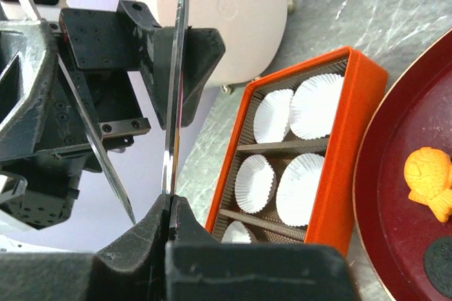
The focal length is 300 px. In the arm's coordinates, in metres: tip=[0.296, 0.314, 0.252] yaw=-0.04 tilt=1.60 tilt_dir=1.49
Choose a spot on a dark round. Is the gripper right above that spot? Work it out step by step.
Dark round: pixel (448, 257)
Going straight down, the gripper lands at: (434, 289)
Gap right in the image: about 0.027 m
Gap up in the image: about 0.011 m
Image right, in the arm's axes = (cos(yaw), sin(yaw)) = (cos(-0.04), sin(-0.04)) = (0.999, -0.040)
Image up, in the arm's axes = (-sin(yaw), cos(yaw)) = (0.040, 0.999)
Move = gap right * image right + gap up * image up = 0.027 * (0.999, -0.040) + 0.011 * (0.040, 0.999) = (0.027, 0.010) m
Target = tip + move = (0.296, 0.314) + (0.027, 0.010) = (0.323, 0.324) m
Distance to move = sqrt(0.027^2 + 0.010^2) = 0.029 m
Lined up (within 0.02 m)? 0.029 >= 0.02, so no
